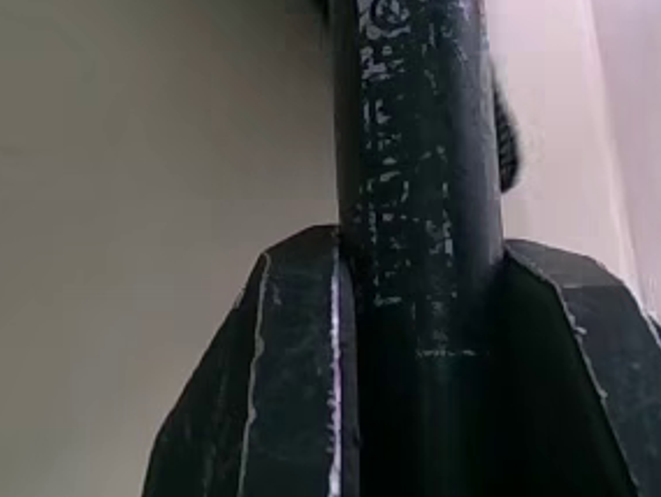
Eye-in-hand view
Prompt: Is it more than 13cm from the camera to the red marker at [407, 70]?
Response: no

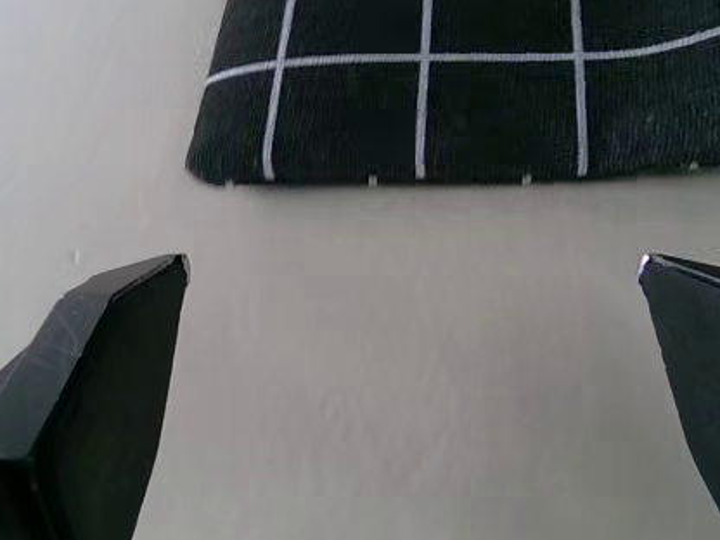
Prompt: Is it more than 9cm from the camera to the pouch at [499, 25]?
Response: yes

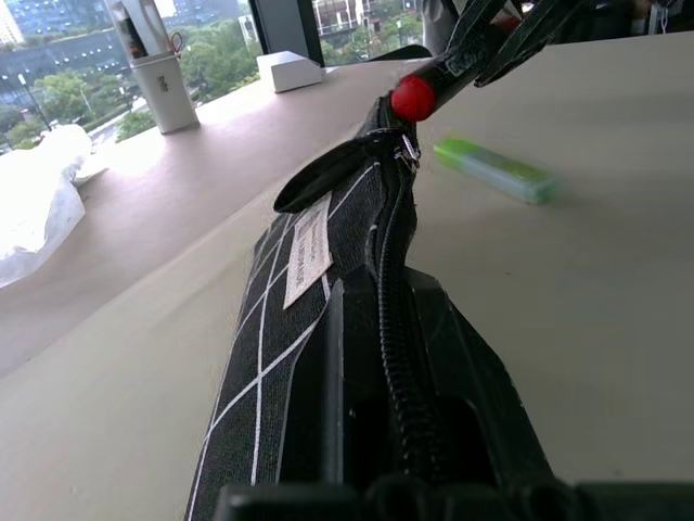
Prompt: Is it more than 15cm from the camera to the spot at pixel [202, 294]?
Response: yes

